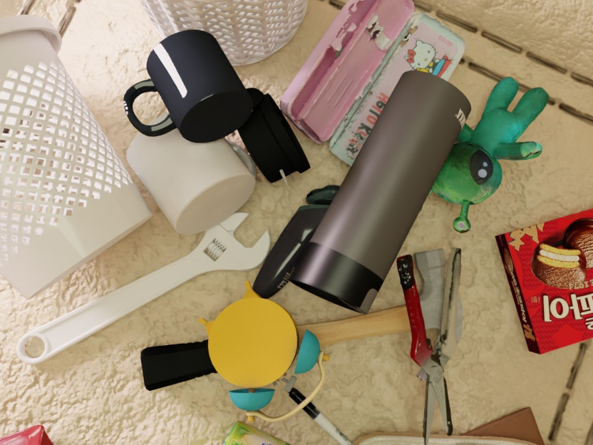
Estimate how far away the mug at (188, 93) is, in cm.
60.2
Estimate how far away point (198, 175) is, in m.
0.616
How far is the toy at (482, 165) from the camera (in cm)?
71.8
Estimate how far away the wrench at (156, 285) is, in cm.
67.3
